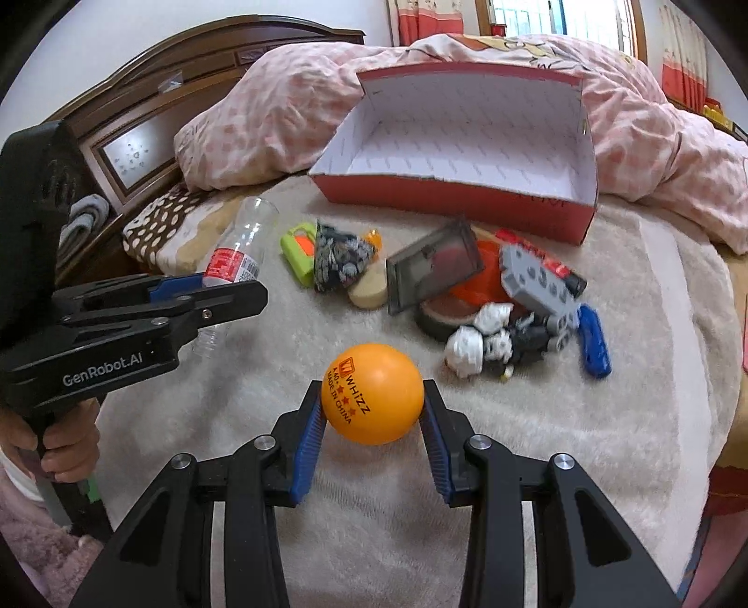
The distance from the camera to the bottle is 14.1 centimeters.
The depth of the red-edged box is 27.3 centimeters.
Seen from the camera, the orange ball lies at a depth of 9.6 centimeters.
Edge to edge, the orange ball spans 3.8 centimeters.
